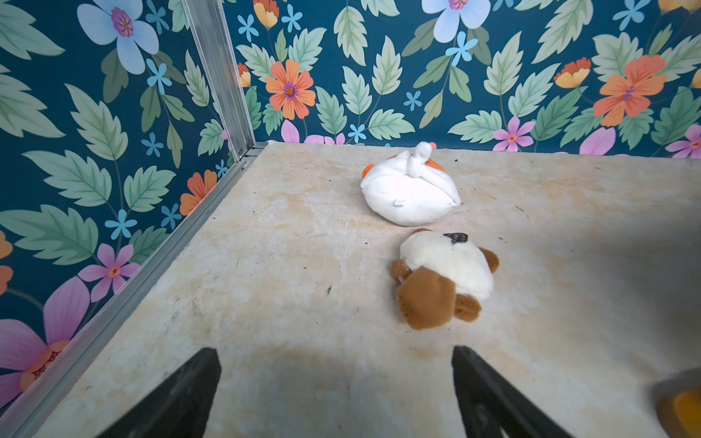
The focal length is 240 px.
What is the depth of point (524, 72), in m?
0.344
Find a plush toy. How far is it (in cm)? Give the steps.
Pixel: (410, 190)
Edge pixels: (370, 207), (446, 173)
Size in the image = √((446 - 370)² + (207 - 173)²) = 83 px
Real size ≈ 8.0 cm
Distance = focal length · real size / size in the image = 240 · 8.0 / 83 = 23.1 cm
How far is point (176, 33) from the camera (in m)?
0.346
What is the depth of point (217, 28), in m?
0.362
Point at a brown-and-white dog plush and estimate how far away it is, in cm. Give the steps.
Pixel: (444, 269)
Edge pixels: (437, 326), (449, 233)
Size in the image = √((449 - 437)² + (326 - 233)²) = 94 px
Real size ≈ 7.5 cm
Distance = focal length · real size / size in the image = 240 · 7.5 / 94 = 19.1 cm
